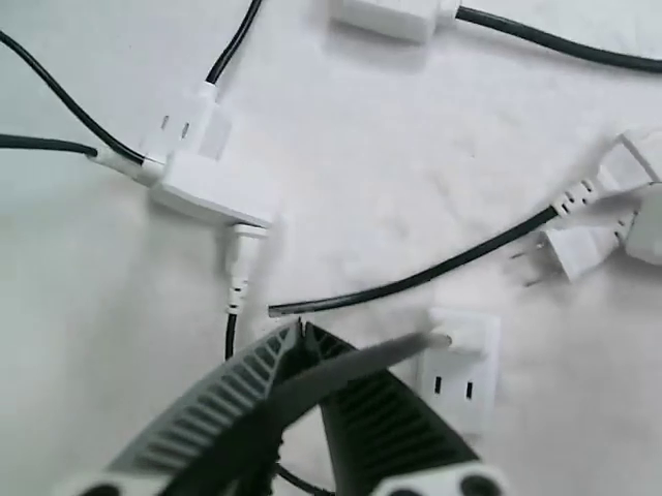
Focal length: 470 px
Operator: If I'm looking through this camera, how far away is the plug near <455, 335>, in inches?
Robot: 7.9 in.
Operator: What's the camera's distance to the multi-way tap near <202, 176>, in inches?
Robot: 7.3 in.
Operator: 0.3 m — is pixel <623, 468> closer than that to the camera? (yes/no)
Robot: Yes.
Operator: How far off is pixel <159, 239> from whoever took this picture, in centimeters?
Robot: 23.7 cm.
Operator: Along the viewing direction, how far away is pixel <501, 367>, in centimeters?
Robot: 19.7 cm.
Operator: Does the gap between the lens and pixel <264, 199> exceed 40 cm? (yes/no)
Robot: No.
